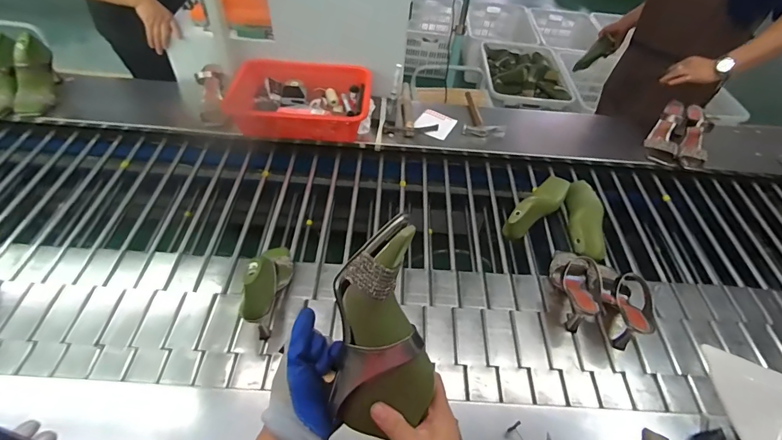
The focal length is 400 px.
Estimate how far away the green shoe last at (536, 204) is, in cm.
101.8
